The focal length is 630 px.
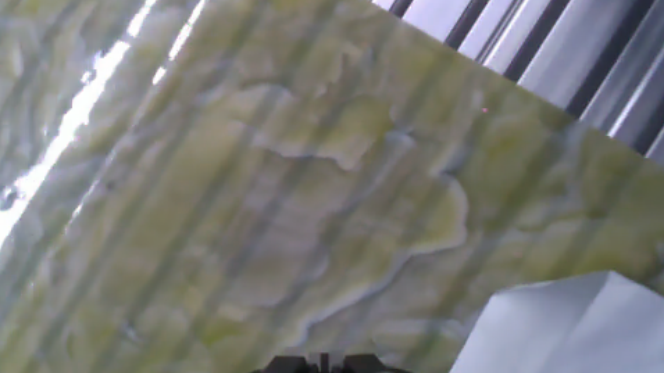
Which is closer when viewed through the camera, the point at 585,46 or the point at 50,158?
the point at 585,46

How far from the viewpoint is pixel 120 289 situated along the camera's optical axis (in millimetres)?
402

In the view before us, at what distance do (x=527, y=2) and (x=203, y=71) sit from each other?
0.666 ft

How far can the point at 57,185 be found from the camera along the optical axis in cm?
42.0

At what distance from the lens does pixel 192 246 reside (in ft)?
1.294

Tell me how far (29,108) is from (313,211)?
21.2 centimetres

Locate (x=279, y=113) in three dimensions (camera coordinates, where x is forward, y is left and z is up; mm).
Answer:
(391, 32, 46)

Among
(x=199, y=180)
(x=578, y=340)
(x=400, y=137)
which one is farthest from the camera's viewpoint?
(x=199, y=180)

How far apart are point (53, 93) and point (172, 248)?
0.138 meters

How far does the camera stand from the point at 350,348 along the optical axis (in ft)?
1.197

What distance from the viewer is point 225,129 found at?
39.8 centimetres

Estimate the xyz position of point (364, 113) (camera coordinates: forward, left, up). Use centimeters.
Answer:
(37.9, -2.0, 4.5)

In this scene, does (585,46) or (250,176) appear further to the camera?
(250,176)

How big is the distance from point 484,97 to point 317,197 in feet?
0.376

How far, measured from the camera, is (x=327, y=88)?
386 mm

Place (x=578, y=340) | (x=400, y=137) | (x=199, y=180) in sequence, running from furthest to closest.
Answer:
(x=199, y=180)
(x=400, y=137)
(x=578, y=340)

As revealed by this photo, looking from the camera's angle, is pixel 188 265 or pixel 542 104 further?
pixel 188 265

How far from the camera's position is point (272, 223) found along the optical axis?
384 mm

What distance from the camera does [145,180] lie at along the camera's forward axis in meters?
0.407

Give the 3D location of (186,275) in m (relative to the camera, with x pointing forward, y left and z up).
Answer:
(0.393, 0.091, -0.056)

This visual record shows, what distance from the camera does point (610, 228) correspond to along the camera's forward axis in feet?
1.119

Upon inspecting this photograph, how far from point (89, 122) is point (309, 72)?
0.152 metres

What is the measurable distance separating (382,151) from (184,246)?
13.8cm
